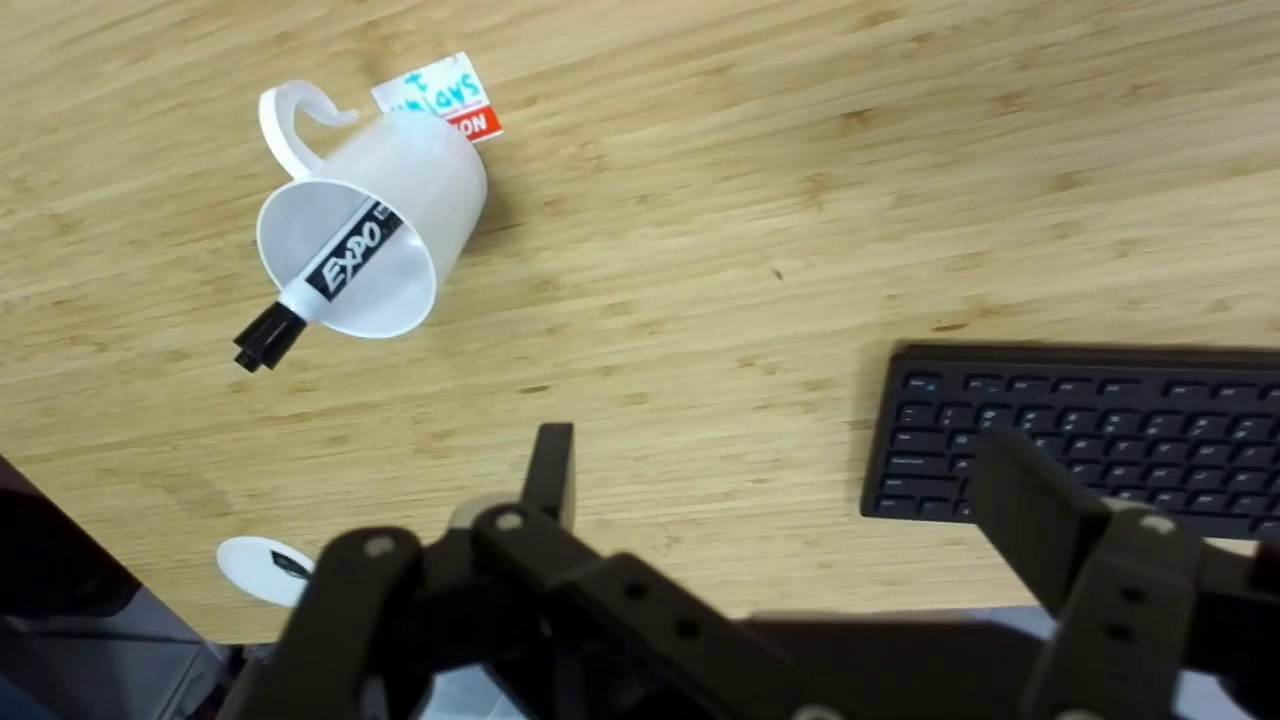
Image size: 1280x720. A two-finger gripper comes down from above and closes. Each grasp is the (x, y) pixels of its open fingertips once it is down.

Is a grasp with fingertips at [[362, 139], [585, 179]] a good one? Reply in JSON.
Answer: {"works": false, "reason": "finger_hits_object"}

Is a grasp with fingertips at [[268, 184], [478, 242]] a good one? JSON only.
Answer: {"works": true}

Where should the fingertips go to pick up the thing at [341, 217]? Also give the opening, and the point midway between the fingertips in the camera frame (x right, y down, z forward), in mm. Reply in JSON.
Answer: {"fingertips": [[261, 195], [477, 249]], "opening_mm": 90, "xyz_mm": [-111, -58, 302]}

